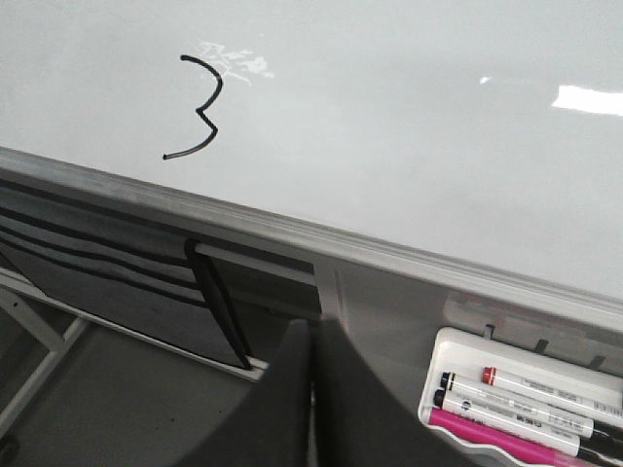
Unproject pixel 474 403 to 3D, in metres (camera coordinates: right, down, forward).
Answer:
(0.124, 0.141, 0.376)

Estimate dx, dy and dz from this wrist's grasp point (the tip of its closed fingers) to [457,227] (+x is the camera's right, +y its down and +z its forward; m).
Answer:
(0.083, -0.029, 0.166)

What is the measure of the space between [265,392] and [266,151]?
252 millimetres

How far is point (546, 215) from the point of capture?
0.263 metres

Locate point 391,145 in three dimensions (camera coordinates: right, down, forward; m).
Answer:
(0.046, -0.047, 0.286)

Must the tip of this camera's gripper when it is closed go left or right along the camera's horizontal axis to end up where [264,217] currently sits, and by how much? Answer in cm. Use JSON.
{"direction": "left", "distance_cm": 3.7}

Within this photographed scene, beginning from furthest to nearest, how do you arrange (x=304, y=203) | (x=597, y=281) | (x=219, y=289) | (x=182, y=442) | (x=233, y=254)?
(x=182, y=442) > (x=219, y=289) > (x=233, y=254) > (x=304, y=203) > (x=597, y=281)

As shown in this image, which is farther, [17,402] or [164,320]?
[17,402]

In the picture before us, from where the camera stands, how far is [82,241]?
21.68 inches

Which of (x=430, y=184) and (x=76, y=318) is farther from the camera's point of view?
(x=76, y=318)

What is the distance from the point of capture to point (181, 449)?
104.2 centimetres

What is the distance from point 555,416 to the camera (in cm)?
36.3

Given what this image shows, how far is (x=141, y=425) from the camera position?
1.084 metres

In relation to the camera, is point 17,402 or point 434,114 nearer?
point 434,114

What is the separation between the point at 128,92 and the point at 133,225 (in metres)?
0.176

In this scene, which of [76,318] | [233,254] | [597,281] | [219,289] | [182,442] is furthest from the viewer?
[76,318]

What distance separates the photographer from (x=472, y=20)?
9.91 inches

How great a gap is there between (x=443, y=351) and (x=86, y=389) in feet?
3.413

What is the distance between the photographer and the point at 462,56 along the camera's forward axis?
0.258m

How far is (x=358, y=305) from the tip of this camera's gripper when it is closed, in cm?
32.0

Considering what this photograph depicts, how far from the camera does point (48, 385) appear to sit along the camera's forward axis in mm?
1140

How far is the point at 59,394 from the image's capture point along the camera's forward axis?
1153 mm

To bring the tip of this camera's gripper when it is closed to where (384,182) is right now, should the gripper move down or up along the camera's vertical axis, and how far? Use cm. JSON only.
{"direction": "up", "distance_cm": 5.7}

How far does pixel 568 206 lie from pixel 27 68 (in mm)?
398

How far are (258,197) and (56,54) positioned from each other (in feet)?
0.635

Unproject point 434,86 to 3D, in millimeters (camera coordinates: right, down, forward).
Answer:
(66, -77, 267)

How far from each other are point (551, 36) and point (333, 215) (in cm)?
15.6
